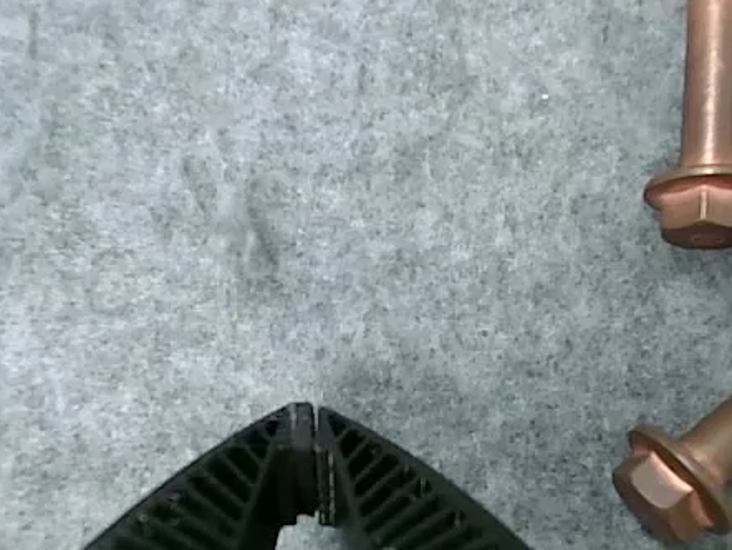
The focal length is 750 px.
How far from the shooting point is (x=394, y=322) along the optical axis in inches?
5.39

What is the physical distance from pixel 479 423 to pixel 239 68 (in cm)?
8.1

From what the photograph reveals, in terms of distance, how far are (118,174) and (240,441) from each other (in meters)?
0.06

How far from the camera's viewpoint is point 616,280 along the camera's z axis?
0.13 m

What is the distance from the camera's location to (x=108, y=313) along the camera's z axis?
143 millimetres

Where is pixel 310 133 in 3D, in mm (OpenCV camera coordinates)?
(-11, -27, 143)

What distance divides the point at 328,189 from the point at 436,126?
0.02m

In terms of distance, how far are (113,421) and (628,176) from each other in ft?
0.34

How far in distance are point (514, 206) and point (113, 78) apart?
0.08 m

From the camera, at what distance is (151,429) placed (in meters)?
0.14

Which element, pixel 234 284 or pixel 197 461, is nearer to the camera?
pixel 197 461

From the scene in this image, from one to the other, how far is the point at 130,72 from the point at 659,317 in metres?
0.11

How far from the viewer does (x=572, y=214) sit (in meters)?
0.14

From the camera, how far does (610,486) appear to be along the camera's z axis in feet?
0.42

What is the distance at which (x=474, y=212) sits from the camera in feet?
0.45

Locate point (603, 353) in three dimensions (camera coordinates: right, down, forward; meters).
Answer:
(0.041, 0.014, 0.132)

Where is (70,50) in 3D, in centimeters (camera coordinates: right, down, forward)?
(-5.8, -4.4, 14.9)

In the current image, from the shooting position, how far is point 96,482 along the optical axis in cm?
13.9

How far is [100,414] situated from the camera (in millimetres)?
140

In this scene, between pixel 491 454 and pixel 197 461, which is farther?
pixel 491 454
